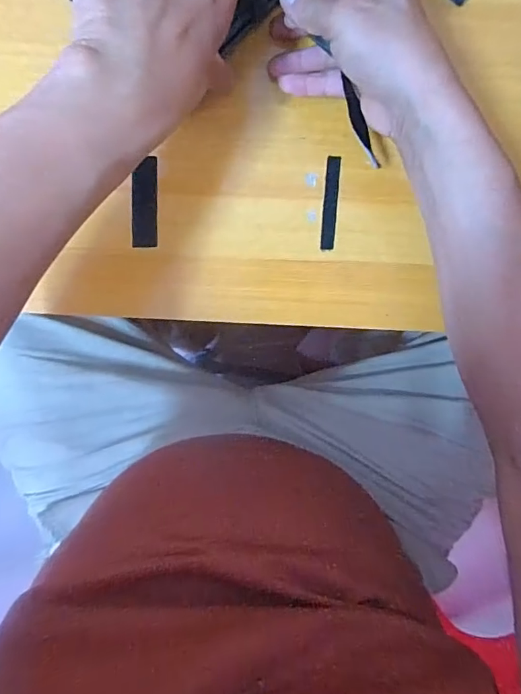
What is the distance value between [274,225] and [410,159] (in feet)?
0.38

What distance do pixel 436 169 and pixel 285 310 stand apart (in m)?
0.15

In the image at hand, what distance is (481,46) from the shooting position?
0.33 meters

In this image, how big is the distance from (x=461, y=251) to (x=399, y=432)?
231mm

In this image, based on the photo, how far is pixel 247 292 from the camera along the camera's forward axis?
36.4cm

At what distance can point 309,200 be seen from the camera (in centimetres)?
35.0

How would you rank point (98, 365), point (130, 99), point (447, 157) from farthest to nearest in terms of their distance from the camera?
point (98, 365)
point (447, 157)
point (130, 99)

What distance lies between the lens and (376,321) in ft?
1.20

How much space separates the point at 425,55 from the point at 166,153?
19.3 cm

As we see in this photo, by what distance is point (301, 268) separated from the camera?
357mm

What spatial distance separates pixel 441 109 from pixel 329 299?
160mm

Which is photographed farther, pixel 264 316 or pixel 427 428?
pixel 427 428

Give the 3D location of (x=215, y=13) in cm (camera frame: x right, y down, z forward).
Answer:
(-2.4, -17.9, 23.3)

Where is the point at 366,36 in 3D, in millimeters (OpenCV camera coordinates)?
(58, -171, 240)

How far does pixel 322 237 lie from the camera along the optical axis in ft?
1.17

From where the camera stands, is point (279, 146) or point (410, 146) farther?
point (279, 146)

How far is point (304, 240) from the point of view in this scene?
35.4 centimetres

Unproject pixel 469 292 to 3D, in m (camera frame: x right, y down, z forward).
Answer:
(0.127, -0.034, 0.279)

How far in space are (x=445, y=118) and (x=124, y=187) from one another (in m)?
0.23

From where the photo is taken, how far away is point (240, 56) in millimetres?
321

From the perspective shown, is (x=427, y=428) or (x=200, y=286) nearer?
(x=200, y=286)

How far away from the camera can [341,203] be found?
350 millimetres

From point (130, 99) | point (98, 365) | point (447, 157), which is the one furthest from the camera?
point (98, 365)
